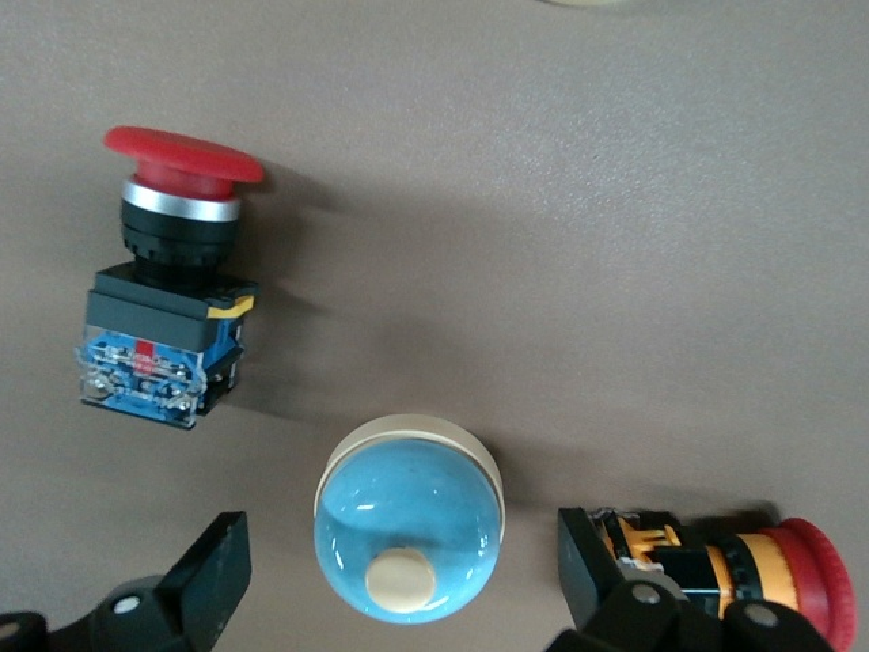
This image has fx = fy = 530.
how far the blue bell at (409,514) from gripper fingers 17 mm
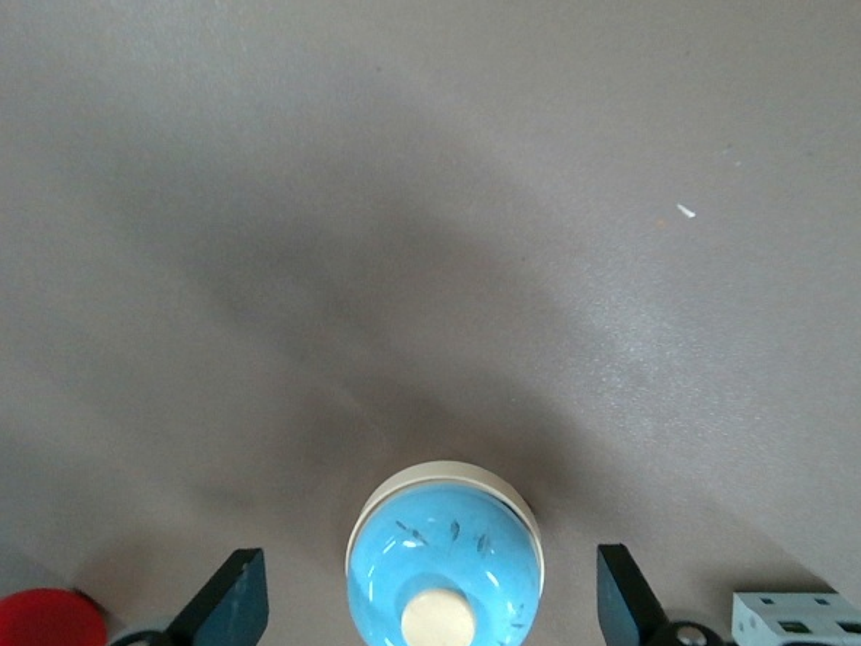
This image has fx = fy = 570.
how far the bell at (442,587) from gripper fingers 15 mm
